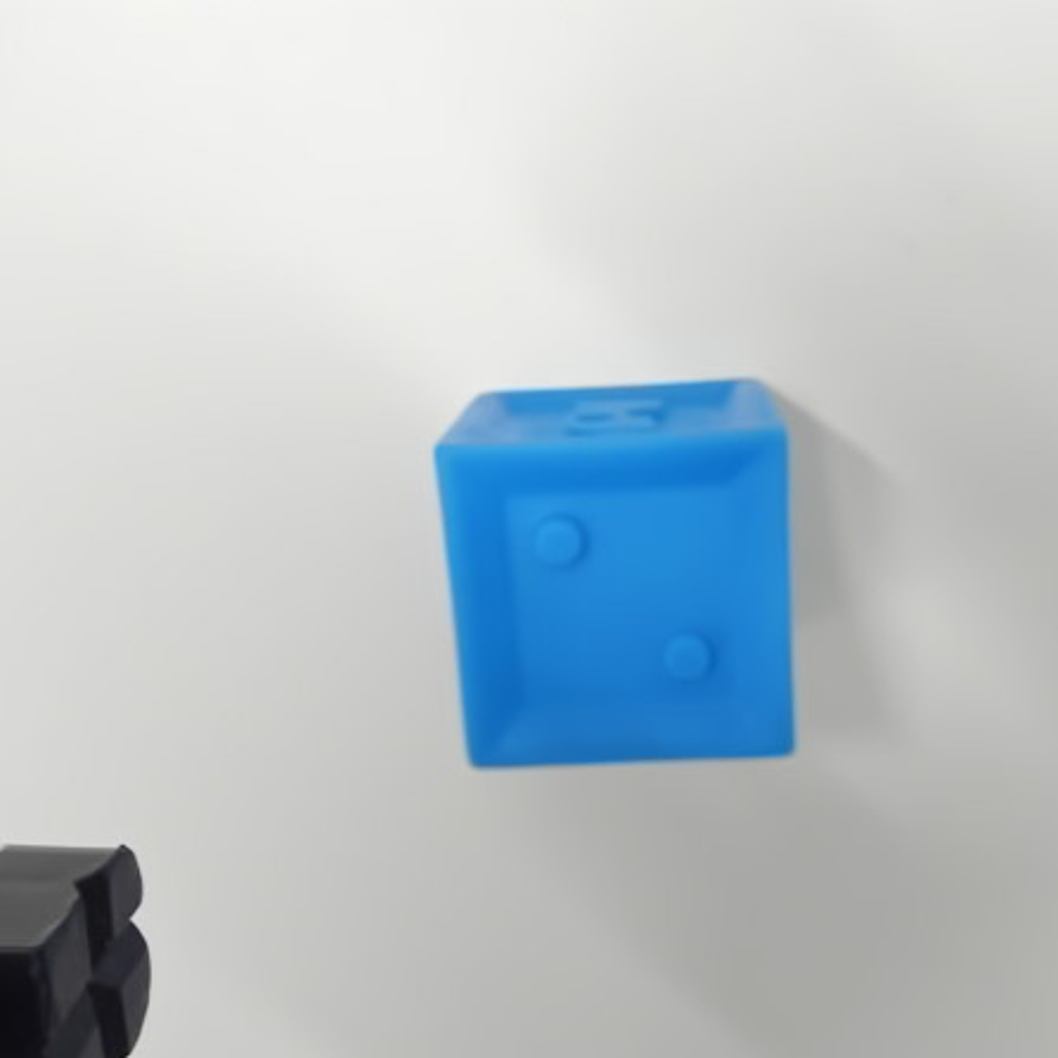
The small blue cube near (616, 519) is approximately 5.0 centimetres in width.
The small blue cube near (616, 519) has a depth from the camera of 17.9 centimetres.
